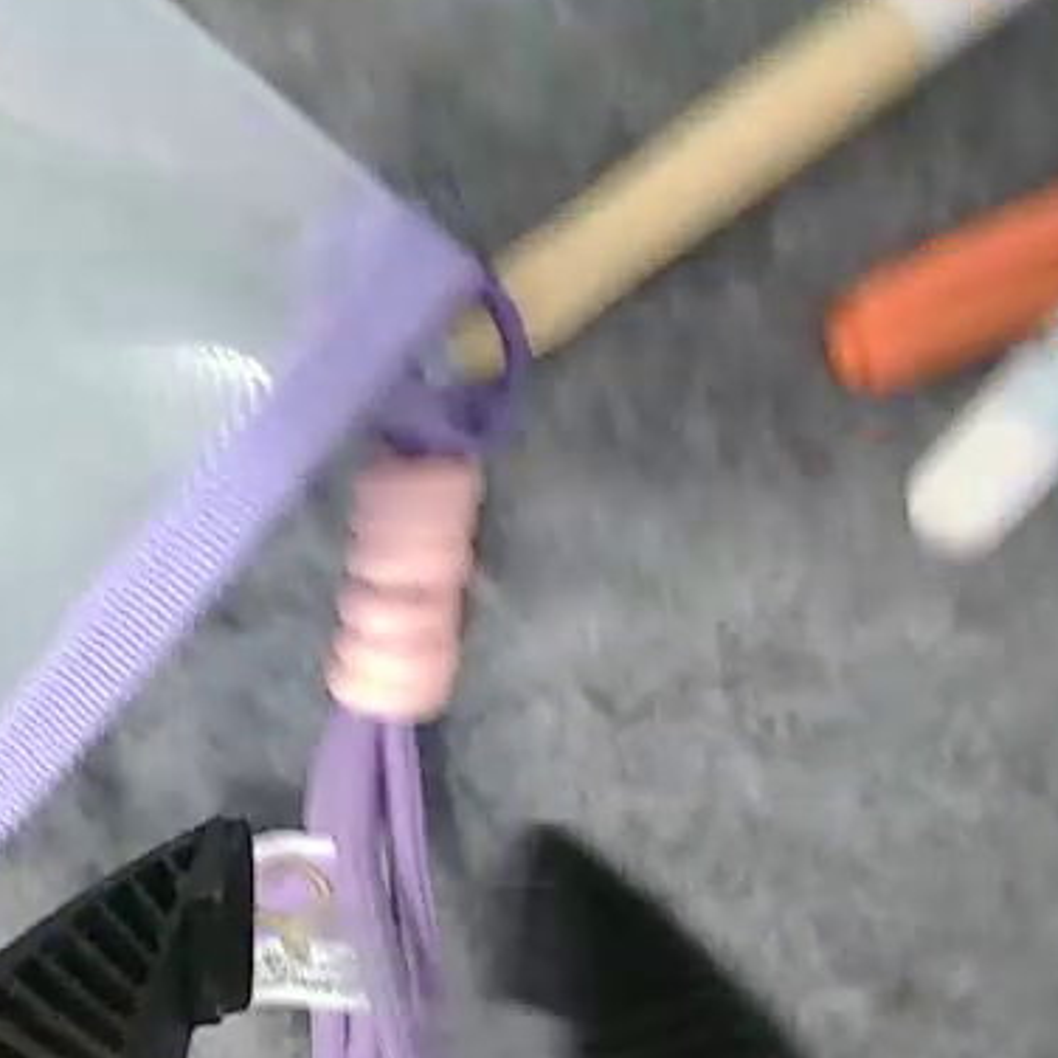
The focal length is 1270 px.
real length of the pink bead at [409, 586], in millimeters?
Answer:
35
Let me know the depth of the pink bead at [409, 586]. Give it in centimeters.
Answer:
16.7
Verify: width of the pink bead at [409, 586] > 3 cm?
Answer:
Nope.
